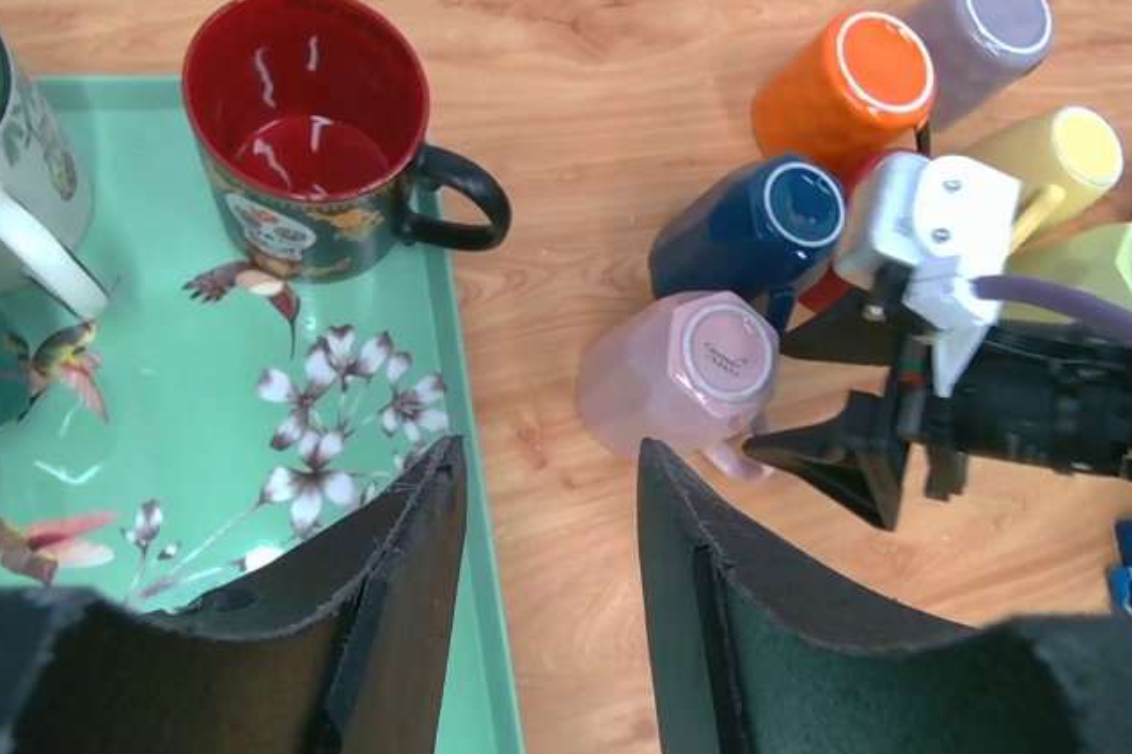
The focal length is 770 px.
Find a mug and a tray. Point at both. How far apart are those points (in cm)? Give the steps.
Mug: pixel (306, 80), depth ≈ 39.0 cm
Tray: pixel (169, 465), depth ≈ 38.4 cm
Difference across the image ≈ 20.7 cm
Depth difference = 39.0 − 38.4 = 0.6 cm
Straight-line distance = √(difference across the image² + depth difference²) = √(20.7² + 0.6²) = 20.7 cm
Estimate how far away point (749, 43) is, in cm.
55.1
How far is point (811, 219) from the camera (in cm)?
39.4
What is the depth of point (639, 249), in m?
0.49
